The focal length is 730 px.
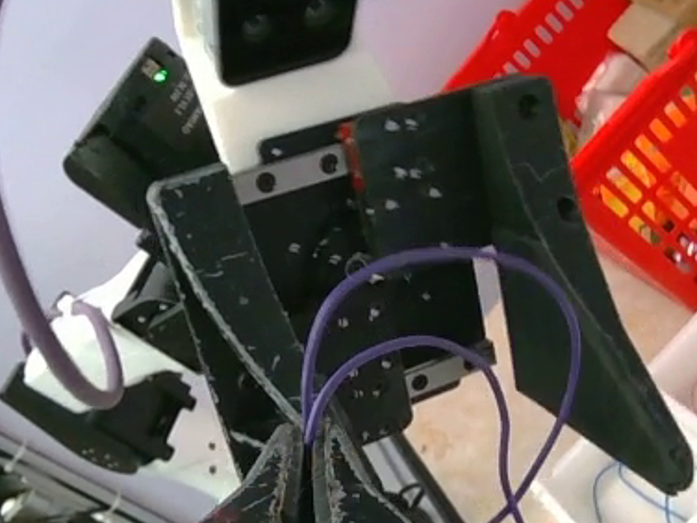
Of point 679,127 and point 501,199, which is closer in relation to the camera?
point 501,199

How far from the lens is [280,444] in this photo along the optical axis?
0.406ft

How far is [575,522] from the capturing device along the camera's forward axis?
556 mm

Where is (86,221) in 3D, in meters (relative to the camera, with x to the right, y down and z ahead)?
(-0.279, -0.042, 0.773)

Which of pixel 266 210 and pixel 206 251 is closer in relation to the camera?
pixel 206 251

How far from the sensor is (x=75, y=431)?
51.0 cm

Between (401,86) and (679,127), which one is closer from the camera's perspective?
(679,127)

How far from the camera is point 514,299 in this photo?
228mm

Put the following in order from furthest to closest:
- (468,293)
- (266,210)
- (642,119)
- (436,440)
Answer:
(436,440) → (642,119) → (468,293) → (266,210)

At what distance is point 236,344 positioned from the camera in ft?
0.59

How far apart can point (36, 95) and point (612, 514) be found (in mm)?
668

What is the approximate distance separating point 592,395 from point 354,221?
87 mm

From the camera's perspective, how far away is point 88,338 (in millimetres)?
422

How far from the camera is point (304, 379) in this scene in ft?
0.56

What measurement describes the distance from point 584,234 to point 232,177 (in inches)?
3.98

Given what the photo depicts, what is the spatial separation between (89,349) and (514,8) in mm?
678

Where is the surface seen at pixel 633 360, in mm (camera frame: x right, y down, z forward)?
(74, 26, 188)

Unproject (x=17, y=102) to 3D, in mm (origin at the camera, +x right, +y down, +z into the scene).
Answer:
(-325, -155, 720)

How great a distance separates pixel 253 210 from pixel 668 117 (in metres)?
0.45

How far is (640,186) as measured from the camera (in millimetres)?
579

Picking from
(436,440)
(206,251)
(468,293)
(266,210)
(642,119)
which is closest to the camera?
(206,251)

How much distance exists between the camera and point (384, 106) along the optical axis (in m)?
0.23
